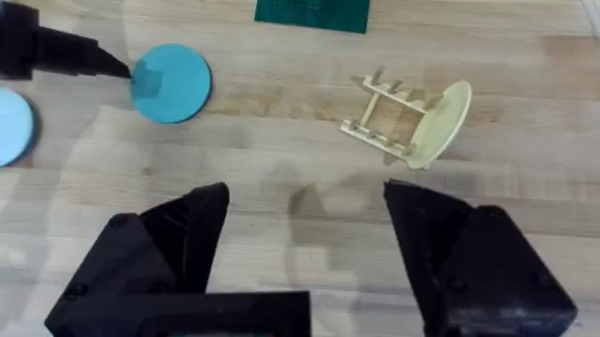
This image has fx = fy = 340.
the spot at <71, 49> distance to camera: 344 mm
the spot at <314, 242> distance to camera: 455 mm
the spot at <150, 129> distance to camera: 481 mm
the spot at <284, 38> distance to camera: 488 mm
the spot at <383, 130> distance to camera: 466 mm
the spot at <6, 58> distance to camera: 306 mm
